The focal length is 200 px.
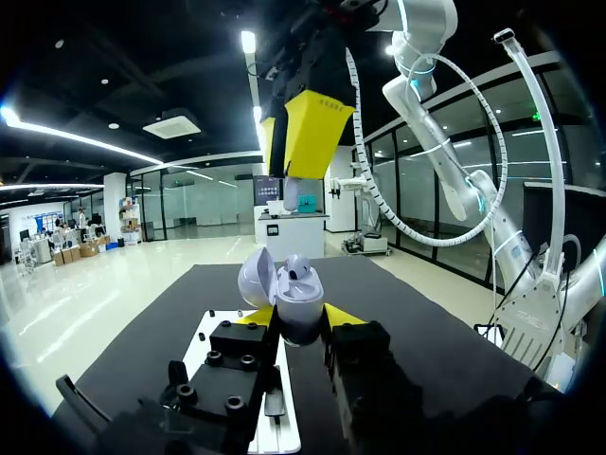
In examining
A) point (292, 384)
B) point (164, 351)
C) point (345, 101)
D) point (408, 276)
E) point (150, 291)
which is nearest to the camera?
point (345, 101)

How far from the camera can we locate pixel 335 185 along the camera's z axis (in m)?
2.805

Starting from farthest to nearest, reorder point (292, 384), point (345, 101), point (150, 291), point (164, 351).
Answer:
point (150, 291) > point (164, 351) > point (292, 384) > point (345, 101)

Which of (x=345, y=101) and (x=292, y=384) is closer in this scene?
(x=345, y=101)

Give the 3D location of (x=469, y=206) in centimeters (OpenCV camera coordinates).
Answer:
(50.1, -7.6, 45.9)

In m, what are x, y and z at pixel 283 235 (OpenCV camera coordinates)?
(-0.283, 0.057, 2.496)

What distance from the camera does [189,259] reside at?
2952 mm

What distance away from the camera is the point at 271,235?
8.135ft

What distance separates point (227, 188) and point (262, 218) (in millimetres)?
2897

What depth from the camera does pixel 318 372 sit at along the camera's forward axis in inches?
8.67

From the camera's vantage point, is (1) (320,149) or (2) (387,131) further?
(2) (387,131)

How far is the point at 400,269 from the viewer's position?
2402mm

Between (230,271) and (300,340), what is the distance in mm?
606

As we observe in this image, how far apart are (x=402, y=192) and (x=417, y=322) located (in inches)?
135.05

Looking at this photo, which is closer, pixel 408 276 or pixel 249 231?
pixel 408 276

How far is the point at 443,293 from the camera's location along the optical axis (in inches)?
63.64

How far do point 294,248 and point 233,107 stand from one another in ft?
8.599

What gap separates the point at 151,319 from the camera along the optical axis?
302 mm

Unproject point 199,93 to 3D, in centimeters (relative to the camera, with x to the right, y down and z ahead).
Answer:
(-160.4, -206.4, 214.6)

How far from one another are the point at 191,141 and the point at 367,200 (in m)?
4.074

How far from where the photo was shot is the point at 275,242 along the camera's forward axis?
98.07 inches

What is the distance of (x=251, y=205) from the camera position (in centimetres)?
490.9

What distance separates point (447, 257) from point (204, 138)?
17.078 feet
